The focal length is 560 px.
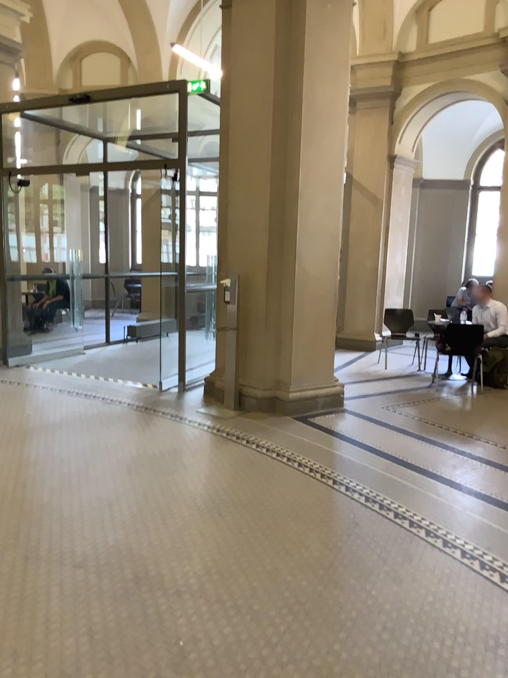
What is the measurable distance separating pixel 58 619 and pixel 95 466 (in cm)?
171

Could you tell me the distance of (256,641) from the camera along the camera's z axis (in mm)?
2248

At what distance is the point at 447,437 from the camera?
4902mm

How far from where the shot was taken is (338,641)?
2.26 m

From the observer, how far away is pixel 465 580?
272 cm

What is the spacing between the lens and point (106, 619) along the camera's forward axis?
2.36 metres

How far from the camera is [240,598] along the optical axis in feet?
8.23

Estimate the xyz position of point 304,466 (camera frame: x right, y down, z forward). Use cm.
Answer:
(36, 95, 416)

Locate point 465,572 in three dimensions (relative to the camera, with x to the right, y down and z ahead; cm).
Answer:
(104, 116, 279)

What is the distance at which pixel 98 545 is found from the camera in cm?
293

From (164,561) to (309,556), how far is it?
29.1 inches

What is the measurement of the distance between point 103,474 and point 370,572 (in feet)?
6.46

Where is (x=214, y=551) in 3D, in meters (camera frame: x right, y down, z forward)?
(-0.21, 1.10, 2.91)

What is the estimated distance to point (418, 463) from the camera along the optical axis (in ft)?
14.0

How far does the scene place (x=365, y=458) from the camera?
4.38m
